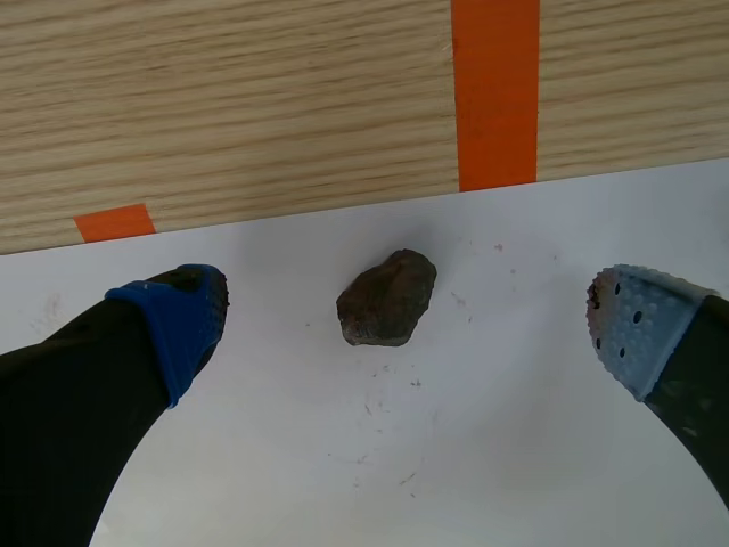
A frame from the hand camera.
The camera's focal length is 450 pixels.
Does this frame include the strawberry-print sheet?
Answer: No
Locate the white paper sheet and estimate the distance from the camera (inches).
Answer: (478, 457), 6 inches
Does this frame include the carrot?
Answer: No
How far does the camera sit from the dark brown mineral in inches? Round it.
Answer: 4 inches
